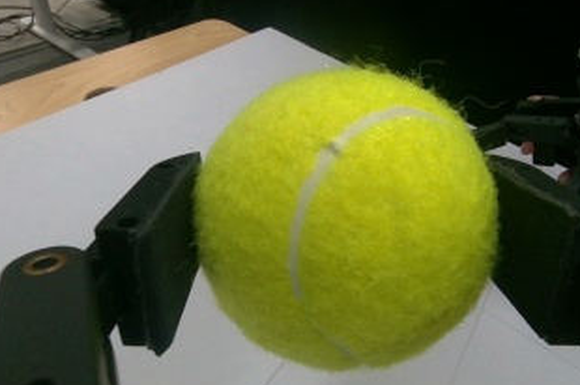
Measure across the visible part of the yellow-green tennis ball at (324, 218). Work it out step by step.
Actual size ≈ 6.7 cm
Edges: (195, 218), (496, 218)
Size in pixels = 496 − 195 = 301 px
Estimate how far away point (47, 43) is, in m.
1.725
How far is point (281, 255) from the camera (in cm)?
7.9
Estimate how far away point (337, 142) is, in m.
0.077
